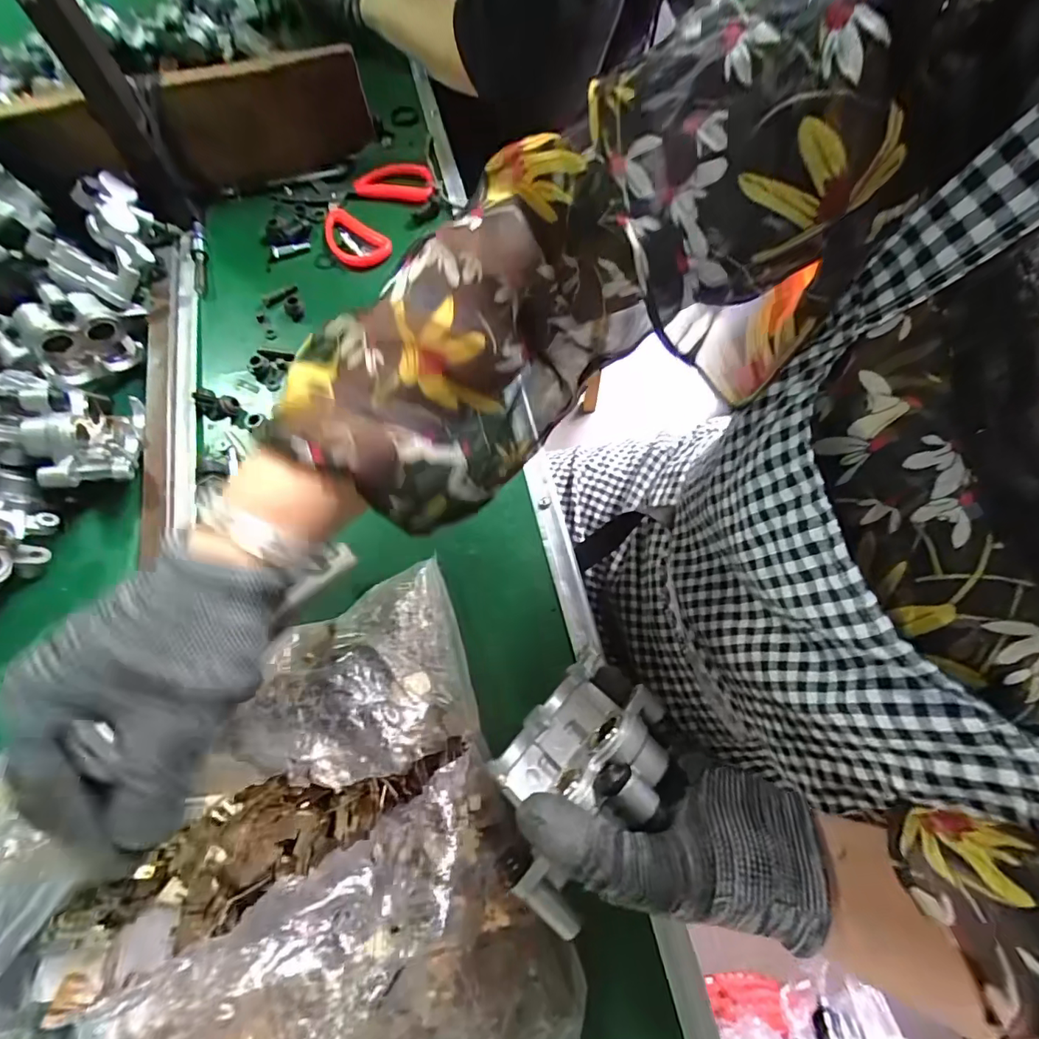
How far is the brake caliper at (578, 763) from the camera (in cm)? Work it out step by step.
Edge pixels: (655, 699), (513, 892)
True size ≈ 11.5 cm
Size in the image = √((655 - 513)² + (892 - 699)²) = 240 px
Focal length ≈ 500 px
Depth = focal length · true size / size in the image = 500 · 11.5 / 240 = 24.0 cm
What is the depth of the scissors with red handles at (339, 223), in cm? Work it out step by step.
Edge pixels: (265, 228), (433, 215)
True size ≈ 17.1 cm
Size in the image = √((433 - 265)² + (228 - 215)²) = 169 px
Depth = focal length · true size / size in the image = 500 · 17.1 / 169 = 50.6 cm
